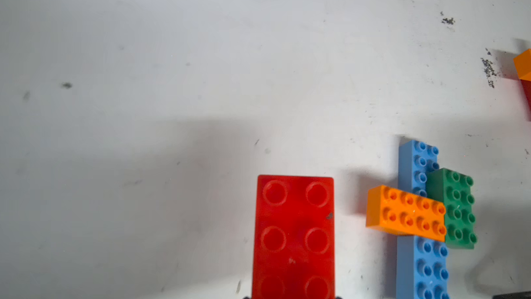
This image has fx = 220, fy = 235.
Q1. Poking the orange brick at (400, 213) so it moves away from the image's vertical centre line: right or left side?
[A] left [B] right
A1. A

Q2. Does dragging the orange brick at (400, 213) rightward take it away from the middle of the image?
[A] no [B] yes
A2. B

Q3. Suppose a robot must pull the green brick at (448, 185), not push it, so it lines up with the image centre. Which side of the green brick at (448, 185) should the gripper hold, right or left?
[A] left [B] right
A3. A

